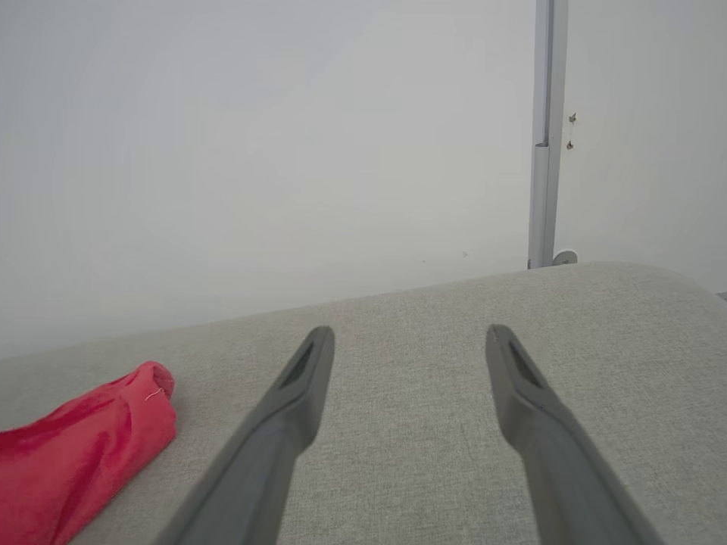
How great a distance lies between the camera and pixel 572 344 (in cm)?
30.3

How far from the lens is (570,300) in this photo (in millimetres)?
360

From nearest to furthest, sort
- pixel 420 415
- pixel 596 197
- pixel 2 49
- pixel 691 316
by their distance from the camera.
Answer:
pixel 420 415, pixel 691 316, pixel 2 49, pixel 596 197

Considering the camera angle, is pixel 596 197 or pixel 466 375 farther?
pixel 596 197

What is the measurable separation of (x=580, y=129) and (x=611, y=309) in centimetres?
33.7

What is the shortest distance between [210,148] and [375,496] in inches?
17.82

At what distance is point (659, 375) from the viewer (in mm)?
259

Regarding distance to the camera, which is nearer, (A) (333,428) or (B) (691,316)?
(A) (333,428)

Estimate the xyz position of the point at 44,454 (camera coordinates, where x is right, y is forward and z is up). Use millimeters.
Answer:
(-198, 246, -113)

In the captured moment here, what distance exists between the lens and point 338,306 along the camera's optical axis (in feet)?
1.411

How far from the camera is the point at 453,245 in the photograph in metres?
0.576

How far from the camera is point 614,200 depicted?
0.590 m

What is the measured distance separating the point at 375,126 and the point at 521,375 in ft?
1.510

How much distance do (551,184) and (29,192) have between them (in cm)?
74.4

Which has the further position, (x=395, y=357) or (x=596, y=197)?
(x=596, y=197)

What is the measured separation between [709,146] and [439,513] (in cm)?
70.1

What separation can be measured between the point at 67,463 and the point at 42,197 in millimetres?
437

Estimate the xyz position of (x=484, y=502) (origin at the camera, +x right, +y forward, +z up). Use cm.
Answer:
(7.0, 21.2, -13.4)

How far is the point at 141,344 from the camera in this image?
0.448 m

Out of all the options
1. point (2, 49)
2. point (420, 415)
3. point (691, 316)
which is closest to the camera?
point (420, 415)

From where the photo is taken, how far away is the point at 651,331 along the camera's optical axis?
0.991ft

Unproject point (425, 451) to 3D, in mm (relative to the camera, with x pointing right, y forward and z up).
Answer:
(41, 247, -118)

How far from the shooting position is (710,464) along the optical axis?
0.652 ft
